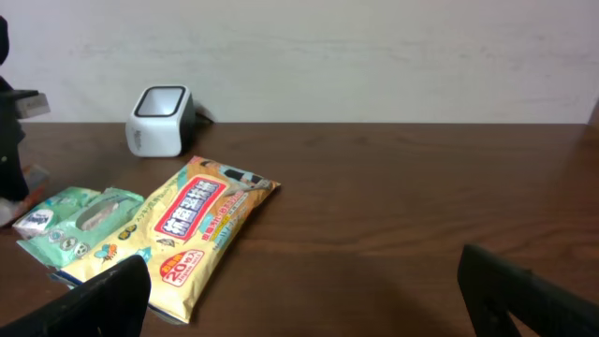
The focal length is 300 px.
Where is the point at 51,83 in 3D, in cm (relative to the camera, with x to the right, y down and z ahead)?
(-48.1, -16.3, 58.8)

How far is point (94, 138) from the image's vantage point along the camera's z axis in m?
0.566

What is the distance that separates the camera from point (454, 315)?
25.5cm

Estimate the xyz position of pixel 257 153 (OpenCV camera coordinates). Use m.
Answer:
(-0.064, -0.022, 0.503)

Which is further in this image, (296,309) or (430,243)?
(430,243)

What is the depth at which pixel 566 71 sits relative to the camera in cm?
53.6

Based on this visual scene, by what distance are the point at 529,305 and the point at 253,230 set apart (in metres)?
0.302

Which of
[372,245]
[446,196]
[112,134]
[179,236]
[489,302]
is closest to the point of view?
[489,302]

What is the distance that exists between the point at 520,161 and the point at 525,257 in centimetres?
22.4

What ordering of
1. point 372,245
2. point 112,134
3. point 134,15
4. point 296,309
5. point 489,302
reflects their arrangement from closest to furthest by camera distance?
point 489,302 < point 296,309 < point 372,245 < point 134,15 < point 112,134

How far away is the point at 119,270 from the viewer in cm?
8.4

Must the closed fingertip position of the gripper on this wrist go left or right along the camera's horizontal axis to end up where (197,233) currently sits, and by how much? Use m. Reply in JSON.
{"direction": "left", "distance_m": 0.096}

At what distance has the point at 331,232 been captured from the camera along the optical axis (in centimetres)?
34.3

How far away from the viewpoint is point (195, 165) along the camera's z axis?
14.68 inches

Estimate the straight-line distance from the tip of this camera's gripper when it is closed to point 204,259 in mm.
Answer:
198

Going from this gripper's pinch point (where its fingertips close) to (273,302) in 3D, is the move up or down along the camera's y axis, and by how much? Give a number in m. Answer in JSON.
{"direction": "down", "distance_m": 0.086}

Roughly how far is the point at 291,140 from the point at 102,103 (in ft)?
1.292

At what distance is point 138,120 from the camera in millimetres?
468

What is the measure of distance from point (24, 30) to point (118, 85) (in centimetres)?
17.1

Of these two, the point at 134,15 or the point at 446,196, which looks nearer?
the point at 446,196

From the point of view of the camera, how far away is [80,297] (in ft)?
0.231

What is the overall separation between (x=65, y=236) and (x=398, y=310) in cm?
32.5

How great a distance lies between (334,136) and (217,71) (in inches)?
9.71

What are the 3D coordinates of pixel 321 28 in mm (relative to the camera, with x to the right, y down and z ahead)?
(42, -236, 515)

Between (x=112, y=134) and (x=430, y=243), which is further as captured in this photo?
(x=112, y=134)

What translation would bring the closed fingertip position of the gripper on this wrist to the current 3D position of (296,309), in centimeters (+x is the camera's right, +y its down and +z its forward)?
(0.0, 8.9, 16.9)

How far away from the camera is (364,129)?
57.6cm
